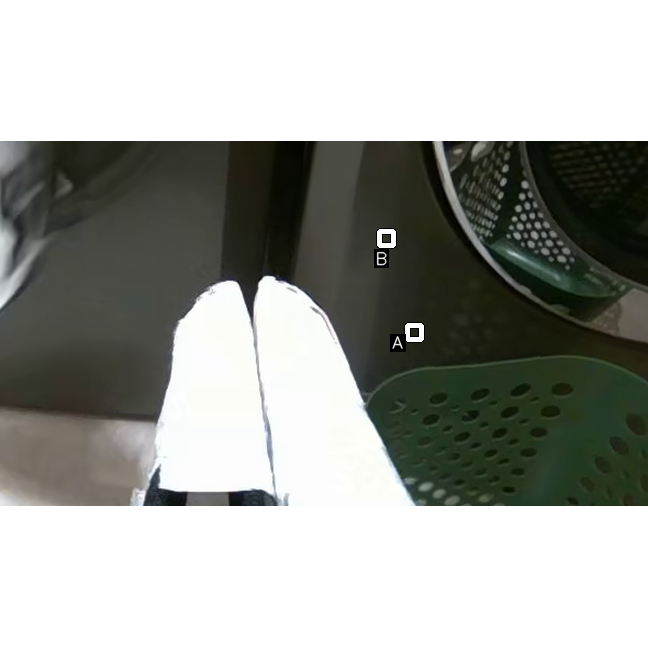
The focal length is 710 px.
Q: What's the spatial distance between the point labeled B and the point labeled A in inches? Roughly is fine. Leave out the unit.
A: 5
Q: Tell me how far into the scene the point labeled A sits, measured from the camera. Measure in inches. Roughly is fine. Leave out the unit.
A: 29
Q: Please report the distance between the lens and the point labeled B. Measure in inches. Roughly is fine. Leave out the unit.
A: 26
